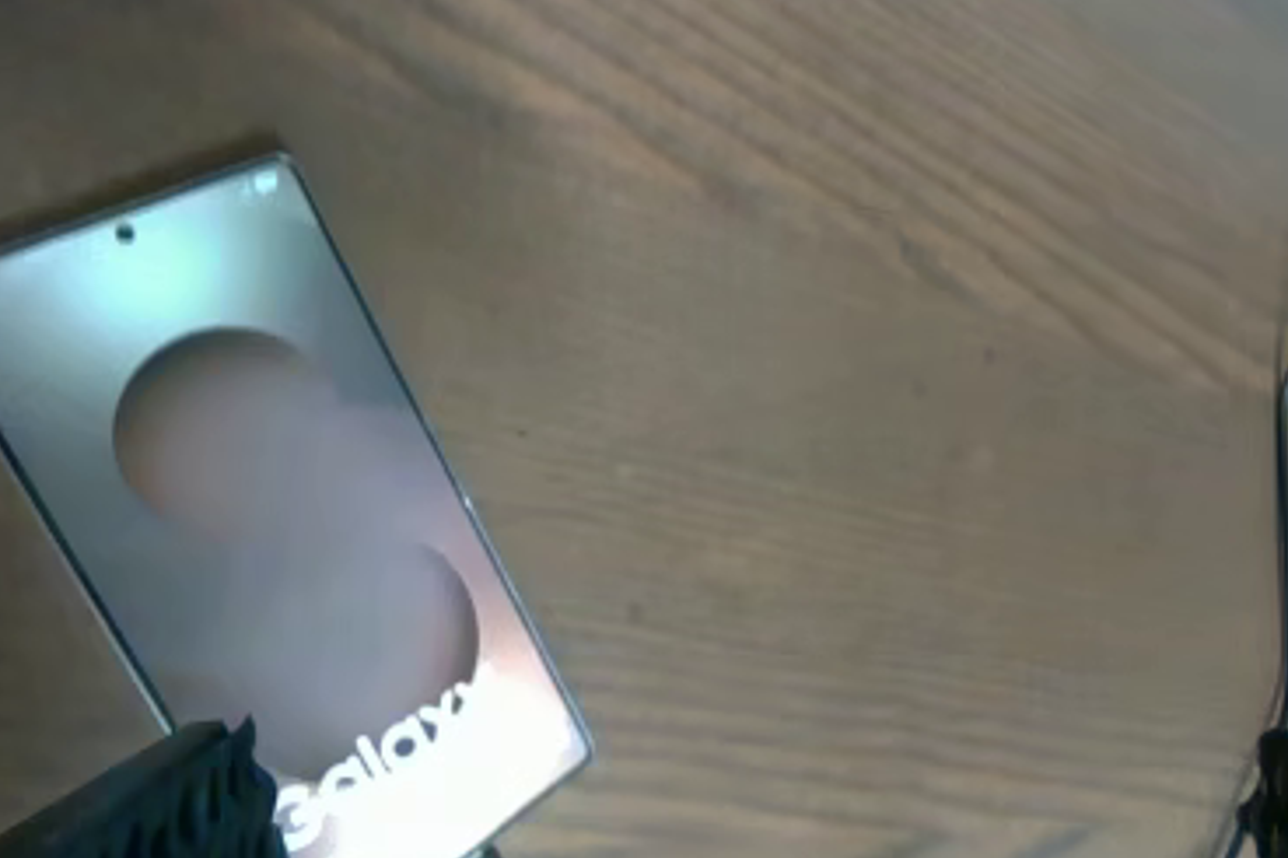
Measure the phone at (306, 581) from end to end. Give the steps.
Real span ≈ 15.9 cm
Opposite edges: (94, 218), (466, 853)
Apparent span = sqrt((466 - 94)^2 + (853 - 218)^2) = 736 px
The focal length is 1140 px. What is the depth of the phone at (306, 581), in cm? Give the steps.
Depth = focal length * real span / apparent span = 1140 * 15.9 / 736 = 24.6 cm
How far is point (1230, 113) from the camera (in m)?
0.534
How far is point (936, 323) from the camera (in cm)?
39.0
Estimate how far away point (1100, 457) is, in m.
0.442
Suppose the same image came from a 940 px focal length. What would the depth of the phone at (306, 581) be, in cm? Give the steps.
Depth = focal length * real span / apparent span = 940 * 15.9 / 736 = 20.3 cm
